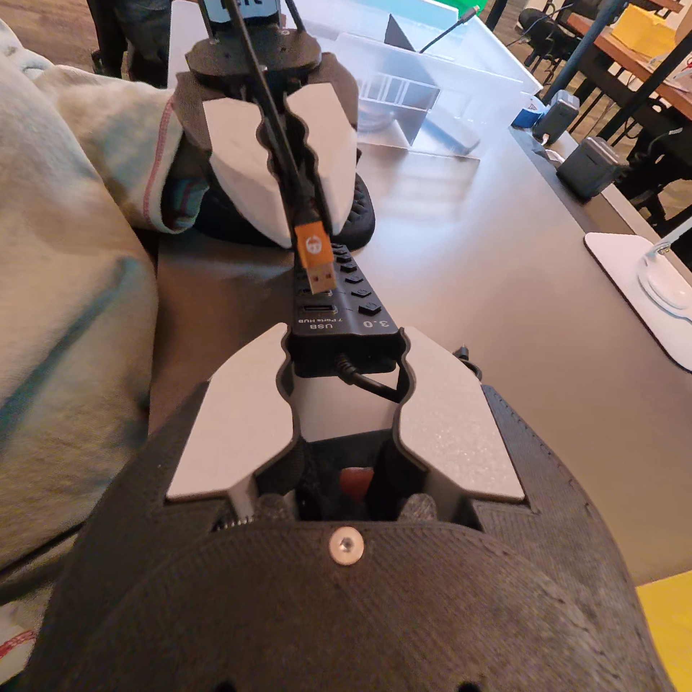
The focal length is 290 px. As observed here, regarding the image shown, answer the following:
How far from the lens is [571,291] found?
0.361m

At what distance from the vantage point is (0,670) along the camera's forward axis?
0.500 feet

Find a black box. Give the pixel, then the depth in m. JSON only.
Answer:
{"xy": [588, 172], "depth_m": 0.472}

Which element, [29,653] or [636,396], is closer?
[29,653]

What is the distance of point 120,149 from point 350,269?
0.197 m

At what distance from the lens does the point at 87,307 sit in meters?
0.160

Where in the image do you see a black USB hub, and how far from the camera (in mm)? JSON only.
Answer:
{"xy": [368, 296], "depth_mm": 147}

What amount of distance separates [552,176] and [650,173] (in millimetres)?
1805

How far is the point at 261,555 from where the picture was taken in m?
0.049

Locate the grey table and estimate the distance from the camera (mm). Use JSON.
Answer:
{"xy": [487, 262], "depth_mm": 343}

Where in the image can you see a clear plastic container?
[430,75]

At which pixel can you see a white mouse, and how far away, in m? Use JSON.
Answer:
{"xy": [666, 288], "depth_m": 0.406}

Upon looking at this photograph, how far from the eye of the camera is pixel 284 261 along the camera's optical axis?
264 millimetres

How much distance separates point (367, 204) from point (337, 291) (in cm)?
20.1

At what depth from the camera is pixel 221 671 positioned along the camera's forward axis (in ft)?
0.123

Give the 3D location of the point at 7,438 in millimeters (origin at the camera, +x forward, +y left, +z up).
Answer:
(144, 168, -46)

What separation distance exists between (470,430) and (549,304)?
33.8 centimetres

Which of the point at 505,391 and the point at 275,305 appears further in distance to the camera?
the point at 505,391

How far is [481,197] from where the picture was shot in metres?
0.409

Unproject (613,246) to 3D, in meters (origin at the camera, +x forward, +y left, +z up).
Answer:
(0.434, -0.400, 0.148)

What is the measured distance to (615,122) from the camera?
46.41 inches

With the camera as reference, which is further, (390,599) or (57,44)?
(57,44)
